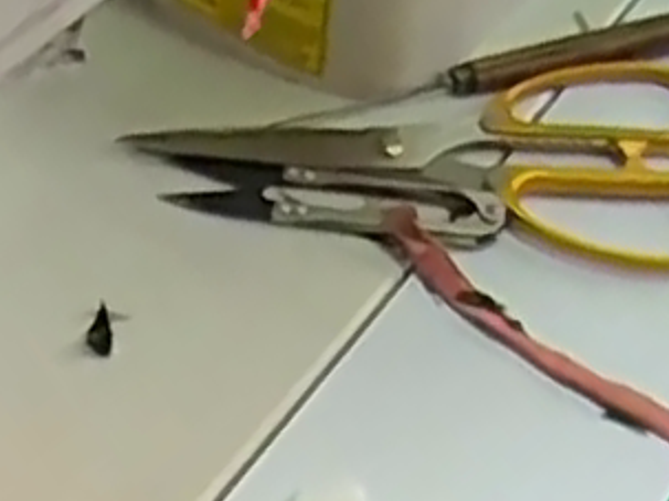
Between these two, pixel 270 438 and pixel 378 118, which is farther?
pixel 378 118

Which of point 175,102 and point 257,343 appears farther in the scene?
point 175,102

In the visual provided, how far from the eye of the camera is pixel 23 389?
0.376 metres

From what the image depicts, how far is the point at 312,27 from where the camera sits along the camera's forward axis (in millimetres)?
433

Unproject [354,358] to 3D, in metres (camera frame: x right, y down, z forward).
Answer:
(0.005, 0.031, 0.386)

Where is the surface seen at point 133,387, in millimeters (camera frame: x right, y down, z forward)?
(-56, 38, 382)

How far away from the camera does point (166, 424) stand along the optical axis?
0.376m

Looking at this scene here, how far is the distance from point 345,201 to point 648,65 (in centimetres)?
11.6

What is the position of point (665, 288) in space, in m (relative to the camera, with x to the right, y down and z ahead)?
(0.098, 0.011, 0.410)

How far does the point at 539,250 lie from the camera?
16.36 inches

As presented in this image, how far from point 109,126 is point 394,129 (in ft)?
0.291

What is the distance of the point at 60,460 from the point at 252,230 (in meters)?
0.094

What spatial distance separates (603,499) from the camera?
1.208 ft

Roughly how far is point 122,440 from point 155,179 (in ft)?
0.293

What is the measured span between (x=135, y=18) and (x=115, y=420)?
6.03 inches

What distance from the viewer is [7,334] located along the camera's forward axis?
1.261 feet

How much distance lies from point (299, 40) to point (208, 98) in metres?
0.034

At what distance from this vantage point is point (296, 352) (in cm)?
39.5

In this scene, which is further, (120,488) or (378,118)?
(378,118)

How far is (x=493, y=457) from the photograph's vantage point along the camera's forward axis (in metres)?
0.373

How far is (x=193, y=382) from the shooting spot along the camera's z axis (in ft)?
1.267
